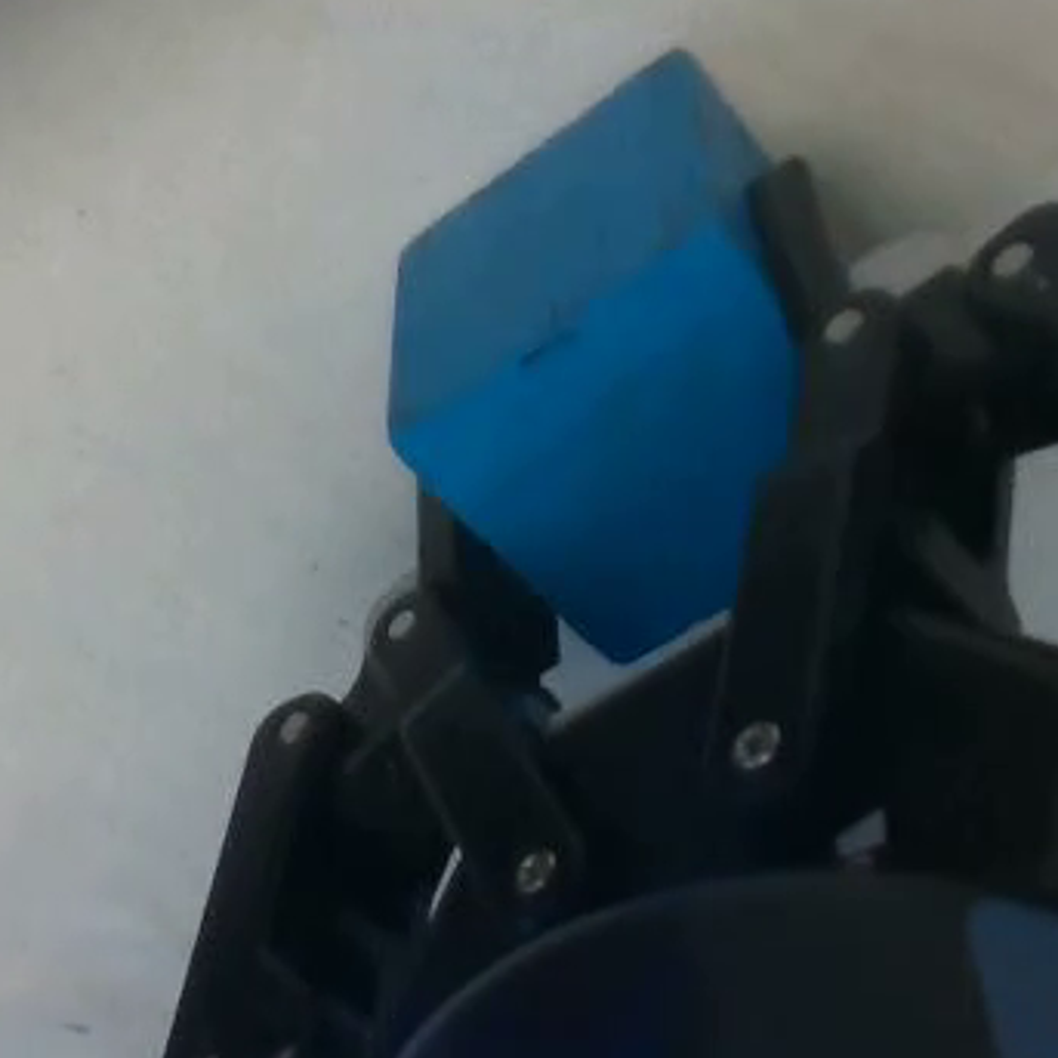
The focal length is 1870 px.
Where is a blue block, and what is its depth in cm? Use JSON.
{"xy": [590, 411], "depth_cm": 22.6}
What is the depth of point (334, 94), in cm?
25.7
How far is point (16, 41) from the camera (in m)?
0.255
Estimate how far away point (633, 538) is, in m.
0.238
